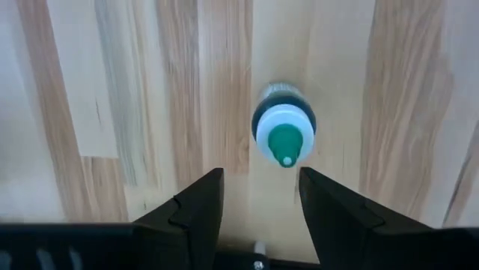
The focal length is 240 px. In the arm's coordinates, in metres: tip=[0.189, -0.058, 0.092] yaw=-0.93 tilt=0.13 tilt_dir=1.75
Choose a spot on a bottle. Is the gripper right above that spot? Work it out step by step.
Bottle: at (283, 121)
Where the gripper would land: (267, 124)
Offset right in the image ~ 0.009 m
Offset up in the image ~ 0.025 m
Image right, in the arm's axes = (cos(yaw), sin(yaw)) = (cos(-0.93), sin(-0.93)) = (0.598, -0.802)
Image up, in the arm's axes = (-sin(yaw), cos(yaw)) = (0.802, 0.598)
Move = offset right * image right + offset up * image up = 0.009 * (0.598, -0.802) + 0.025 * (0.802, 0.598) = (0.025, 0.008) m
New position = tip + move = (0.189, -0.058) + (0.025, 0.008) = (0.214, -0.050) m
Distance to move = sqrt(0.025**2 + 0.008**2) = 0.026 m
Lined up (within 0.02 m)? 0.026 >= 0.02, so no
